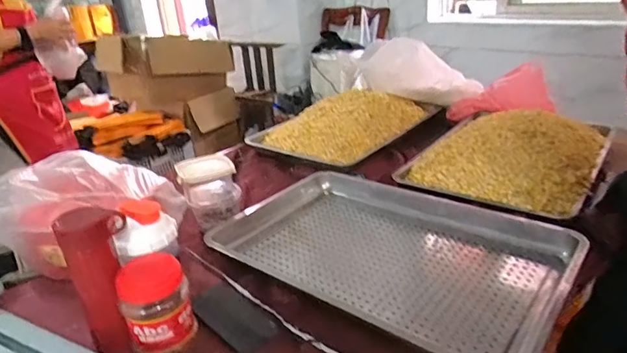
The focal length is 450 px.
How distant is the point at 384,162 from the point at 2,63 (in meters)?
1.495

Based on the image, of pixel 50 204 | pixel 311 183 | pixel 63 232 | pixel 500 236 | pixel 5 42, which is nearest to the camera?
pixel 63 232

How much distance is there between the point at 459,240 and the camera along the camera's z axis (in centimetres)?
92.4

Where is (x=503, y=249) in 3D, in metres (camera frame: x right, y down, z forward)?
(0.376, 0.145, 0.886)

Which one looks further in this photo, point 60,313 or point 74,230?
point 60,313

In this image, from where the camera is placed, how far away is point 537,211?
938 mm

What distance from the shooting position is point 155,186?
973mm

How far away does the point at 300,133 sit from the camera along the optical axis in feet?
4.605

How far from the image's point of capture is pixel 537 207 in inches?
37.89

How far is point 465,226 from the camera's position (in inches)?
36.27

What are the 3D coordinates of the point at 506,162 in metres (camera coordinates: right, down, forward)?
(0.443, -0.032, 1.027)

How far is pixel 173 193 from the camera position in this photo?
1.006 metres

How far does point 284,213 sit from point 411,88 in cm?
77.9

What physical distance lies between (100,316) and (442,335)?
49.4cm

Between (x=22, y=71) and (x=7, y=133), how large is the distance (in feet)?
0.854

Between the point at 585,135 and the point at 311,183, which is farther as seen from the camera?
the point at 585,135

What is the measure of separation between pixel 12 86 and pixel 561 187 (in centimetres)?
195.1

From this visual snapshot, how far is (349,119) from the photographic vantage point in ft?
4.606

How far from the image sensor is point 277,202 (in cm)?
107.7

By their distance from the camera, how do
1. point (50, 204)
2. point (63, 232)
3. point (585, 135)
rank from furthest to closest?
point (585, 135) > point (50, 204) > point (63, 232)

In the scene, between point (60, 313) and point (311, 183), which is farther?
point (311, 183)

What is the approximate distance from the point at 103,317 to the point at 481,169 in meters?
0.827

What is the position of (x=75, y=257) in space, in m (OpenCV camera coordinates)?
(-0.328, 0.111, 0.616)
